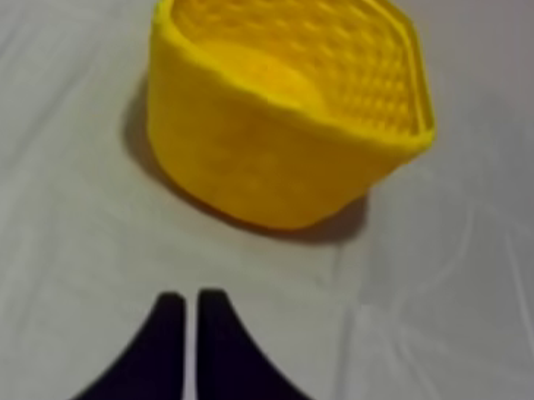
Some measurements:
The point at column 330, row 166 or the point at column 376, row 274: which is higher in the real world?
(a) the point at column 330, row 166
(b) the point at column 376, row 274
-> (a)
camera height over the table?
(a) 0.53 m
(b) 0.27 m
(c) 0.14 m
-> (b)
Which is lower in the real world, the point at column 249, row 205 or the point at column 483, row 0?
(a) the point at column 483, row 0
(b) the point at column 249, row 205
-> (b)
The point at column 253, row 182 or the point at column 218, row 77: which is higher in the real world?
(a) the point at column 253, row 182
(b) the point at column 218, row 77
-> (b)
